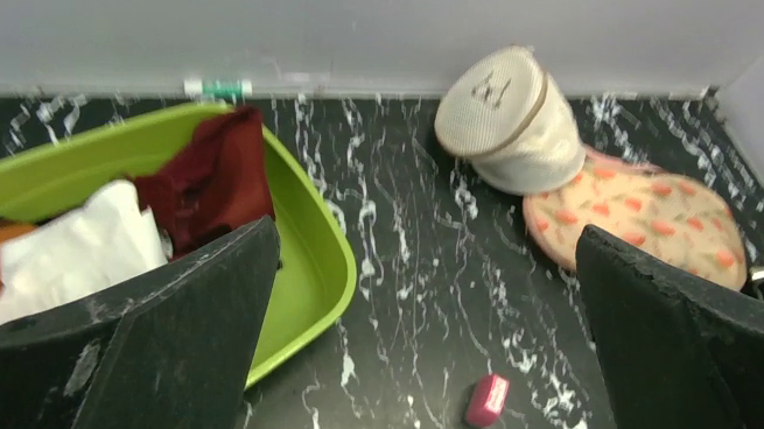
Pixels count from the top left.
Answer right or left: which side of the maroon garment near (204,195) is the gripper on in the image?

Right

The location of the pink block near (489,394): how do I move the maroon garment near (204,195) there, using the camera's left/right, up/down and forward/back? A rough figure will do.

Right 0.27 m, down 0.18 m, back 0.02 m

